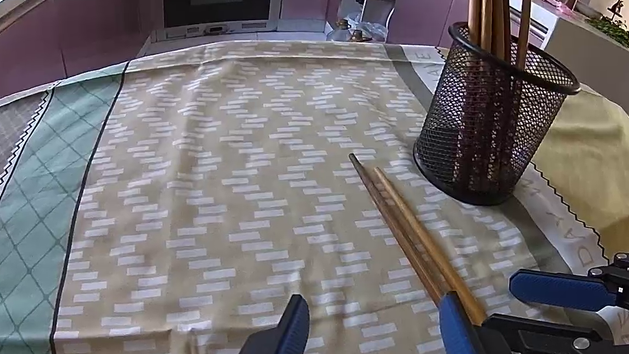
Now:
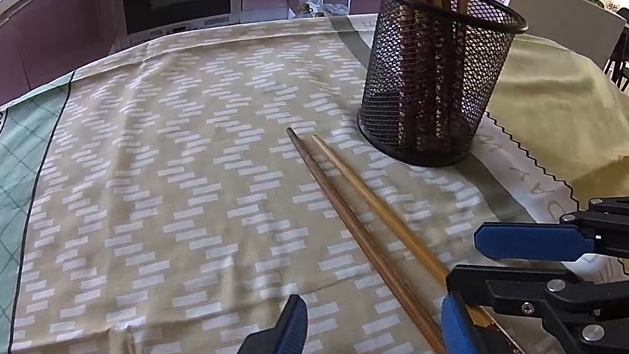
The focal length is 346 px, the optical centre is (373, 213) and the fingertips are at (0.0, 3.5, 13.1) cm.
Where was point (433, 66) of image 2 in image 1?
[491, 113]
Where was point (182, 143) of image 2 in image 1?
[245, 154]
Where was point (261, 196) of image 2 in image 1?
[326, 217]
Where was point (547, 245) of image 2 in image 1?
[575, 294]
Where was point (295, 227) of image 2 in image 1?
[358, 250]
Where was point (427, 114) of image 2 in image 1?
[482, 158]
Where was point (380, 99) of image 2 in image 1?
[437, 137]
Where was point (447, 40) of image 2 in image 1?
[506, 90]
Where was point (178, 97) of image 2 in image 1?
[239, 106]
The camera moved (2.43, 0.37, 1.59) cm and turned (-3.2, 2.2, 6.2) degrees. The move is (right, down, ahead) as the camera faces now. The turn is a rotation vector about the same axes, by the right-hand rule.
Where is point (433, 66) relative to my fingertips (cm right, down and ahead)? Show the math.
Match in image 1: (491, 113)
Lens distortion: too large to triangulate
Depth ≈ 16.1 cm
Right of the camera ≈ 3.0 cm
Down from the camera ≈ -7.4 cm
Offset = (right, down, depth) − fingertips = (3.0, -7.4, 16.1) − (0.0, 3.5, 13.1) = (3.0, -10.9, 3.0) cm
Between the fingers? no
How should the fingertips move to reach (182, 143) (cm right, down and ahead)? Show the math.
Match in image 1: (245, 154)
Lens distortion: too large to triangulate
Depth ≈ 18.6 cm
Right of the camera ≈ -11.8 cm
Down from the camera ≈ -4.3 cm
Offset = (right, down, depth) − fingertips = (-11.8, -4.3, 18.6) − (0.0, 3.5, 13.1) = (-11.8, -7.8, 5.5) cm
Between the fingers? no
